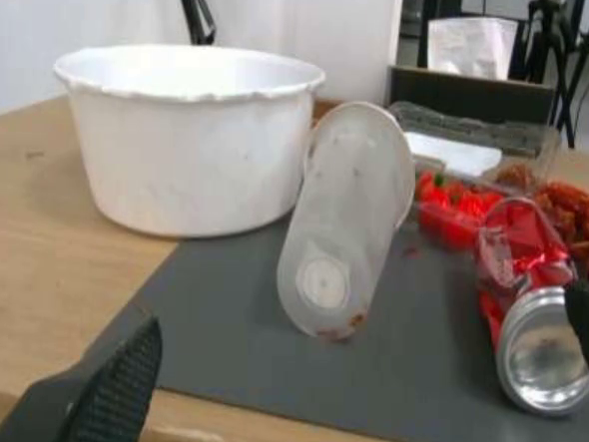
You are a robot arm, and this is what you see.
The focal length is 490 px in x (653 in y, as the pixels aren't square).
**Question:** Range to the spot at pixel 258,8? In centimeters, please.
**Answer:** 82 centimetres

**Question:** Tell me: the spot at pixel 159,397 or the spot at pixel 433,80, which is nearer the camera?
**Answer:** The spot at pixel 159,397

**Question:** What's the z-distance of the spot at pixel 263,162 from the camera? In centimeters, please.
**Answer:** 39 centimetres

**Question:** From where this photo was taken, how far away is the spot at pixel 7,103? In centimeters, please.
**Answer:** 95 centimetres

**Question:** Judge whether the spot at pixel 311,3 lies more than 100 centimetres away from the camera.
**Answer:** No

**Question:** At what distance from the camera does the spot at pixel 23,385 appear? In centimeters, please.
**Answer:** 25 centimetres

